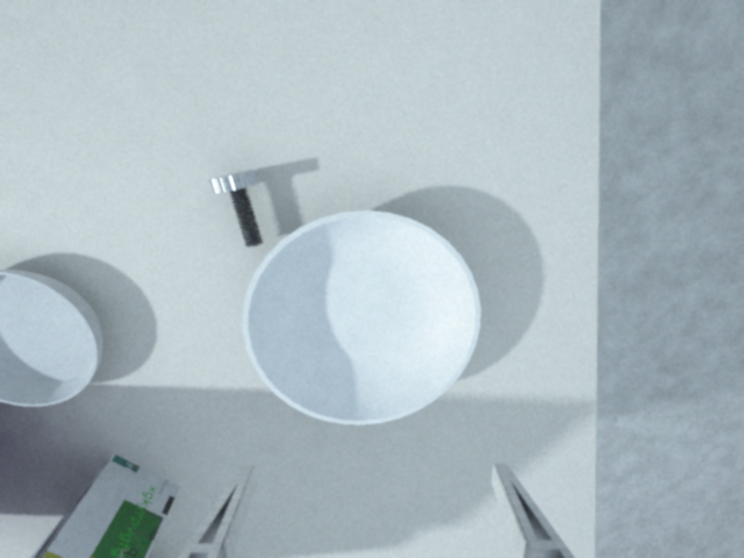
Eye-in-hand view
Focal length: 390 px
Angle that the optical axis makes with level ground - 69 deg
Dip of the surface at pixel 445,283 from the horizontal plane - 43 deg
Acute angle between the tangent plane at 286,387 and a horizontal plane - 64 deg
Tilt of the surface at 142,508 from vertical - 0 deg
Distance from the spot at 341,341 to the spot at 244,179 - 111 millimeters
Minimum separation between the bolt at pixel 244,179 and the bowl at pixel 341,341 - 11 millimeters
